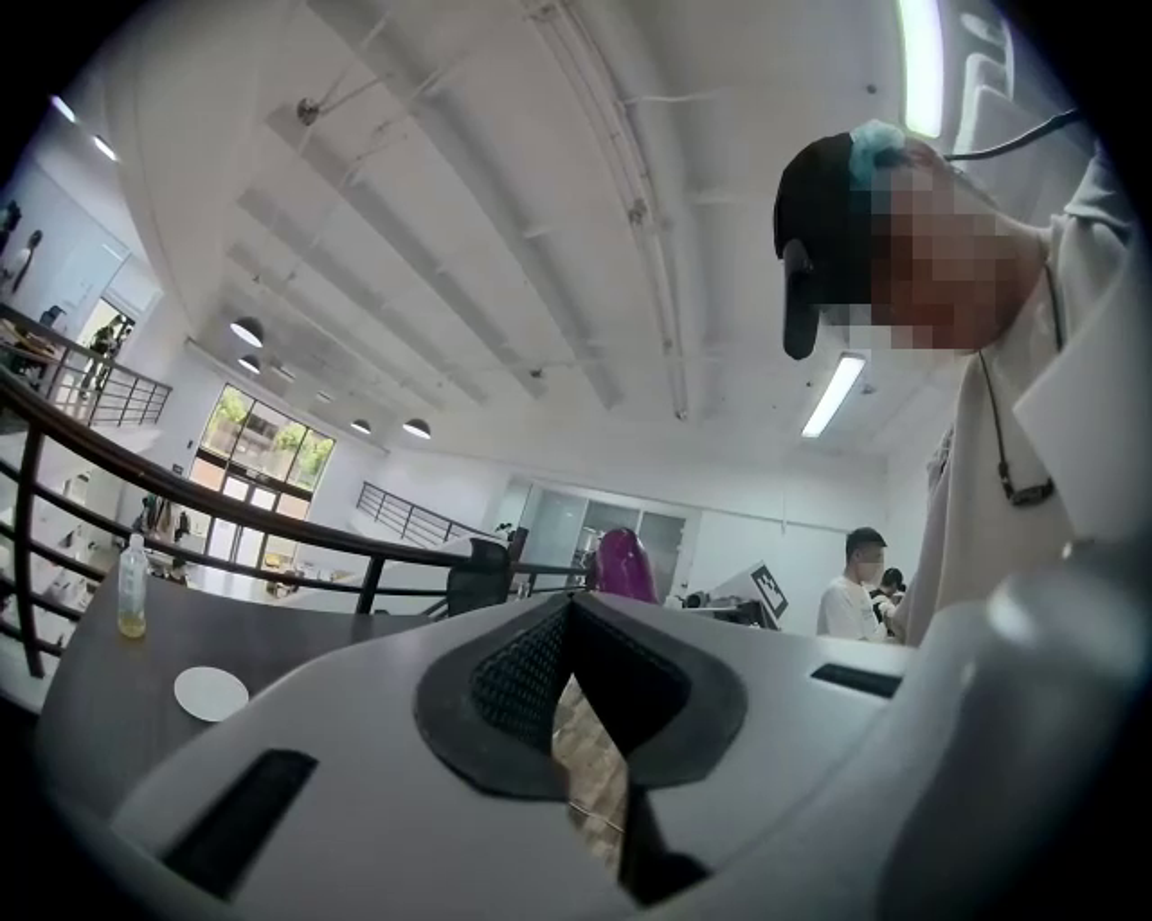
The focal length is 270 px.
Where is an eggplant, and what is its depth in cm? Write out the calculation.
Pixel: (625, 563)
Endpoints: (592, 555), (650, 568)
Span in pixels = √((650 − 592)² + (568 − 555)²) = 59 px
Physical span ≈ 4.9 cm
Distance from the camera = focal length × physical span ÷ span in pixels = 270 × 4.9 ÷ 59 = 22.4 cm
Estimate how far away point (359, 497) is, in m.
6.750
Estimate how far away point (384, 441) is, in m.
7.135
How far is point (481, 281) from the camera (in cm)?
290.4
